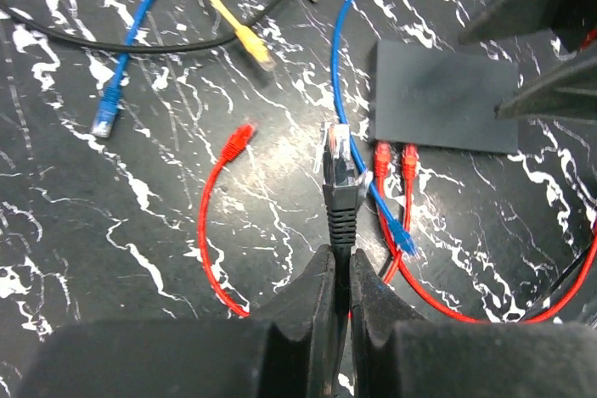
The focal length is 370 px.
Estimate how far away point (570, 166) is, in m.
0.431
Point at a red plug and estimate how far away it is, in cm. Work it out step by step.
Position in the image: (238, 142)
Edge pixels: (226, 162), (248, 124)
Size in the image = √((248 - 226)² + (162 - 124)²) = 44 px
True size ≈ 4.0 cm
Depth = focal length × true size / size in the image = 370 × 4.0 / 44 = 33.6 cm
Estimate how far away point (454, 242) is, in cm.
38.9
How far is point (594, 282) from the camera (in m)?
0.434
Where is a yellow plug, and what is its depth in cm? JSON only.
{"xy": [252, 42], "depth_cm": 31.5}
